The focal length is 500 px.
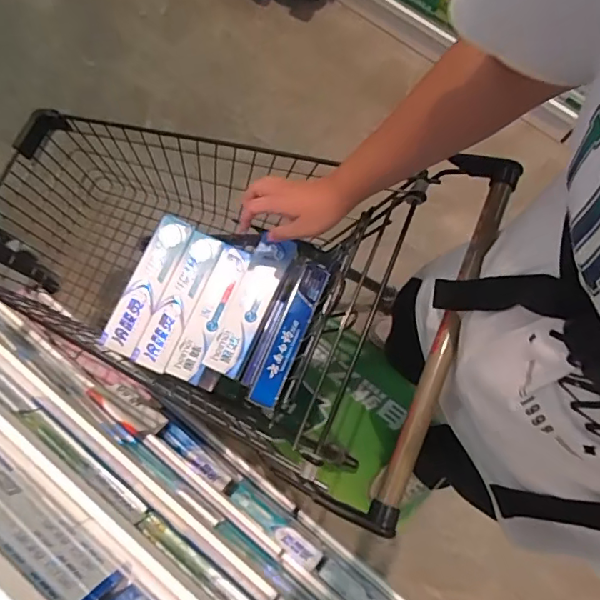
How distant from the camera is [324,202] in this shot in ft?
2.009

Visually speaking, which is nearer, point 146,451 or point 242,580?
point 242,580

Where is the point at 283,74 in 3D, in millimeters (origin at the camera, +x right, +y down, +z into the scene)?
(-53, -736, 1635)

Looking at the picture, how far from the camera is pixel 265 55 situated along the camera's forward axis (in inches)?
64.77

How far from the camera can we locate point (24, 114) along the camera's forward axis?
152.3cm

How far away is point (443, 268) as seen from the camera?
2.364 feet

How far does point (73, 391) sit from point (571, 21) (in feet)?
3.113

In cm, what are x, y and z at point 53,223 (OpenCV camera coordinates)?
(-48.0, -15.0, 96.5)

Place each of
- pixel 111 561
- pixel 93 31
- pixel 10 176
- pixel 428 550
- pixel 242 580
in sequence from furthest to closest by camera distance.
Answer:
pixel 93 31
pixel 428 550
pixel 10 176
pixel 242 580
pixel 111 561

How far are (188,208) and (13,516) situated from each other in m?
0.711

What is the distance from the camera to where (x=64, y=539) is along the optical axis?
49.3 centimetres

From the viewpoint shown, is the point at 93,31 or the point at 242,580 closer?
the point at 242,580

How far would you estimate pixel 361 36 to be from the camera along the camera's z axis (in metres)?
1.616

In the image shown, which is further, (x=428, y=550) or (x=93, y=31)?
(x=93, y=31)

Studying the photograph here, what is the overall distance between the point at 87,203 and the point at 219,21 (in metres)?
0.979

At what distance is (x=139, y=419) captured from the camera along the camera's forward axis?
101.7 cm

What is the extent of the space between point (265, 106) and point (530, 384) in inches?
57.44

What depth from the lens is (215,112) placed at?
5.328 feet

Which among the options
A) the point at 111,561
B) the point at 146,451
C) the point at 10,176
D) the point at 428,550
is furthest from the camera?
the point at 428,550

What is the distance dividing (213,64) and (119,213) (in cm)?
82.7

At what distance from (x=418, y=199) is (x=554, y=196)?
25.6cm

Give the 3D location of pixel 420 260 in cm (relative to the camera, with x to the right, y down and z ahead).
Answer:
(35.3, -11.7, 149.3)

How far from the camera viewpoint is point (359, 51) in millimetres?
1623
